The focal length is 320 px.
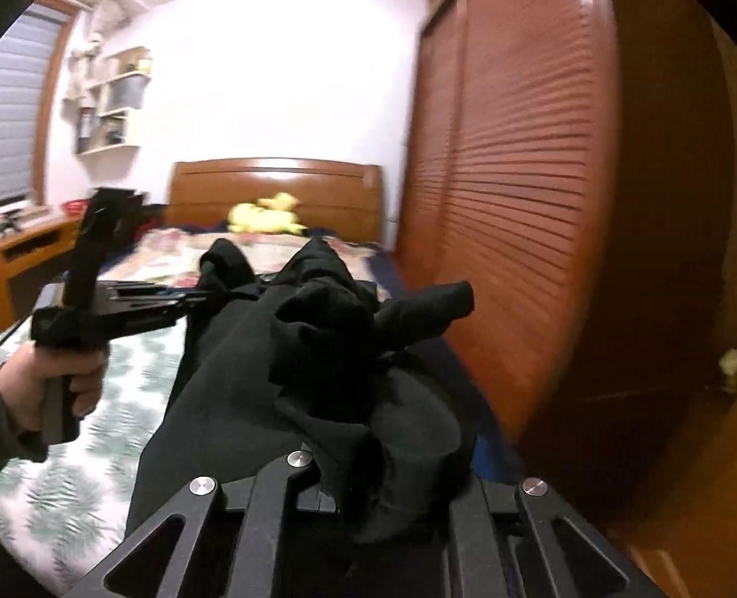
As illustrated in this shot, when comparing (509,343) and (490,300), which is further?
(490,300)

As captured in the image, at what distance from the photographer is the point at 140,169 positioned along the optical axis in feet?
5.872

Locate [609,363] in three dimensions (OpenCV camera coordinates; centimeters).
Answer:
(41.5, 10.4, 42.4)

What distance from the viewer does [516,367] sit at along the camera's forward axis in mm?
545

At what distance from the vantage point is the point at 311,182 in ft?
6.330

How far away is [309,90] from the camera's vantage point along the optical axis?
1793 mm

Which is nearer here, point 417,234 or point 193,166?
point 417,234

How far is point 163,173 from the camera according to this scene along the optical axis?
183.9 cm

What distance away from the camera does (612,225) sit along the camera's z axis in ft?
1.112

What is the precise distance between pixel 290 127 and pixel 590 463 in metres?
2.276

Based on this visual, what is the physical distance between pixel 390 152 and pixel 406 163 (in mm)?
398

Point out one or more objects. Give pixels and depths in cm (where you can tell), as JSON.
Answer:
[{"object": "desk", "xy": [1, 262]}, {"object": "wooden headboard", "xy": [276, 179], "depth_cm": 189.8}, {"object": "black garment", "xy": [323, 345]}]

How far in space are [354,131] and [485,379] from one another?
1850 mm

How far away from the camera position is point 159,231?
1.627 metres

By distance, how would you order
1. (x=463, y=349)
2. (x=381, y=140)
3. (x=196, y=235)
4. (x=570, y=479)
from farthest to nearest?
1. (x=381, y=140)
2. (x=196, y=235)
3. (x=463, y=349)
4. (x=570, y=479)

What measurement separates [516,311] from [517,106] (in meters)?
0.447

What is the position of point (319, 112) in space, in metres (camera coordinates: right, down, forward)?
(-0.326, -1.259, 1.856)

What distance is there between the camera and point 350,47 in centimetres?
170.1
